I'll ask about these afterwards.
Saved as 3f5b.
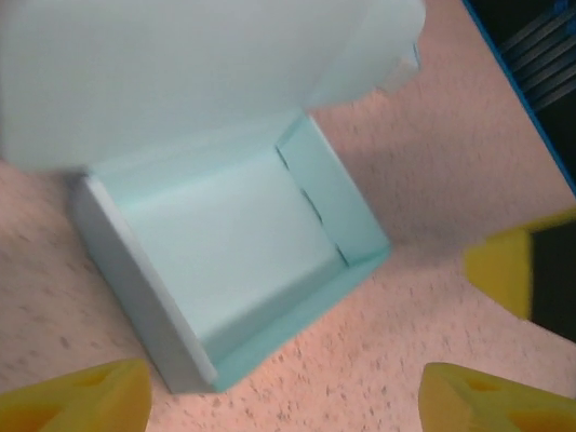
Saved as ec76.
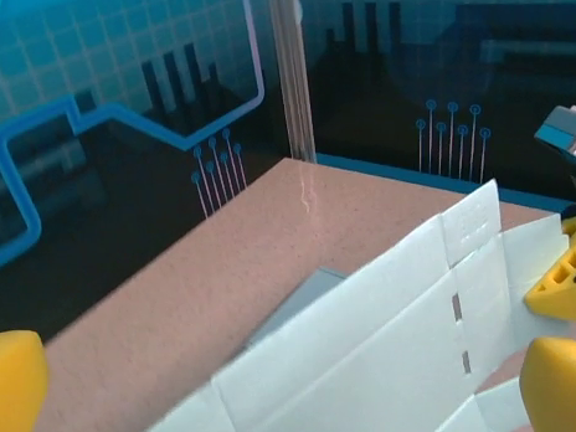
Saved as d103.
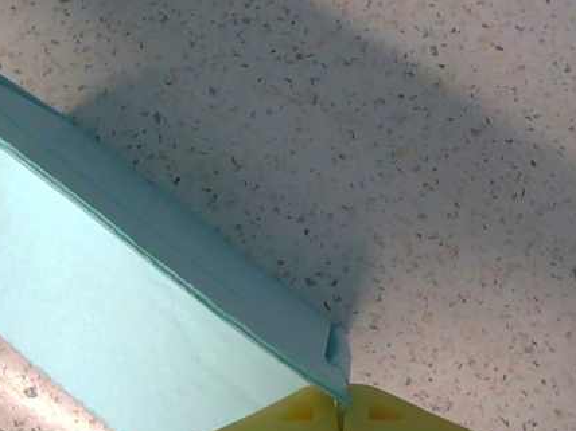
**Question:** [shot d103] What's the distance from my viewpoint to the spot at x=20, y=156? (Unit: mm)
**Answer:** The camera sees the spot at x=20, y=156 at a depth of 125 mm.

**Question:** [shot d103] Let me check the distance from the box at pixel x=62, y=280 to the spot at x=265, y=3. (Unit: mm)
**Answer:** The estimated distance from the spot at x=265, y=3 to the box at pixel x=62, y=280 is 161 mm.

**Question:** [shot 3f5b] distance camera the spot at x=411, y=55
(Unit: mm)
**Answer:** The z-distance from the camera to the spot at x=411, y=55 is 385 mm.

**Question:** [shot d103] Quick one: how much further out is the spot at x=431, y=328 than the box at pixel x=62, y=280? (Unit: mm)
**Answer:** The depth of the spot at x=431, y=328 minus the depth of the box at pixel x=62, y=280 comes out to 88 mm.

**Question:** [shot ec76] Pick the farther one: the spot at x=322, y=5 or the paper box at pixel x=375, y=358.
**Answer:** Checking the spot at x=322, y=5 against the paper box at pixel x=375, y=358, the farther from the camera turns out to be the spot at x=322, y=5.

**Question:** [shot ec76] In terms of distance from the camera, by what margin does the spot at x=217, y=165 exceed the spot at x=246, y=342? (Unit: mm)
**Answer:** Relative to the camera, the spot at x=217, y=165 is deeper than the spot at x=246, y=342 by 234 mm.

